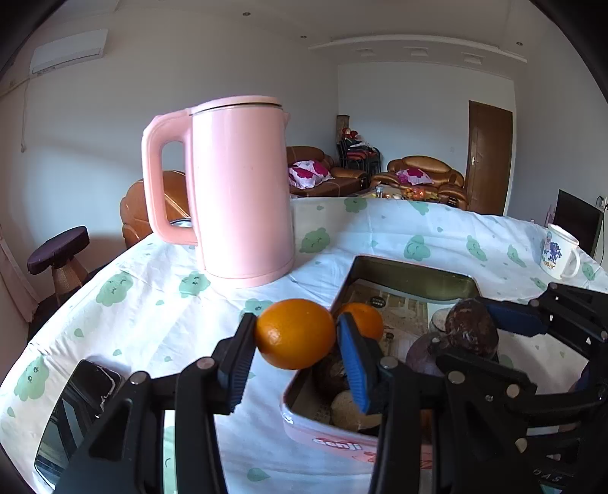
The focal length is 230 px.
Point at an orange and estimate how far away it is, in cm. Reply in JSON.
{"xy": [296, 330], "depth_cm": 9.9}
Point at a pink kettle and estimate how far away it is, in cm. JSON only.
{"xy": [233, 139], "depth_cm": 21.2}
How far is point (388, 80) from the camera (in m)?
3.130
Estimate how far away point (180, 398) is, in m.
0.056
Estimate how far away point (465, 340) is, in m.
0.088
